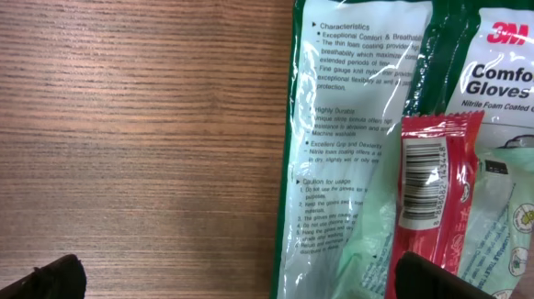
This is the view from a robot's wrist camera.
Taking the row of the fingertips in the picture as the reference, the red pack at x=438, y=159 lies above it.
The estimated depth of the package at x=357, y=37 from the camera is 12.4 centimeters.
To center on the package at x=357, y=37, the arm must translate right.
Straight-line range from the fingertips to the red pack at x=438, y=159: 7.6 centimeters.
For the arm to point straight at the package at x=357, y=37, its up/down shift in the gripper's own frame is 6.6 centimeters up.
